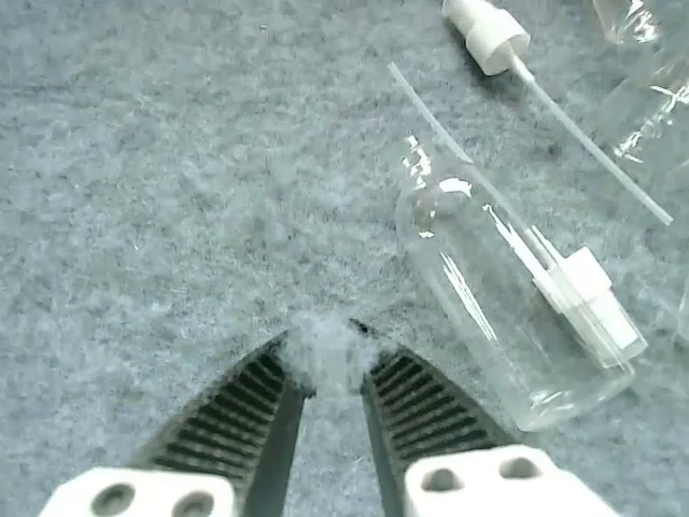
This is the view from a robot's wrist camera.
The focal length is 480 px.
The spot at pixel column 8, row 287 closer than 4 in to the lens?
no
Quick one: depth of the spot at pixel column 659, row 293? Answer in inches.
7.6 in
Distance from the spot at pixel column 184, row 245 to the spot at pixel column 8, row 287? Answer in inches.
2.8 in
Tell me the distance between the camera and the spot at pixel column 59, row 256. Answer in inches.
7.9 in
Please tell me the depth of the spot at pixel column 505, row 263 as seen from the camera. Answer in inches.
7.8 in
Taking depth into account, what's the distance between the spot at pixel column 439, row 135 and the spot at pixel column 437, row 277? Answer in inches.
2.6 in
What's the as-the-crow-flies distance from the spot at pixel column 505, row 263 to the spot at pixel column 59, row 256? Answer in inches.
7.2 in
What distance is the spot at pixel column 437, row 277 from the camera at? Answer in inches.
7.7 in
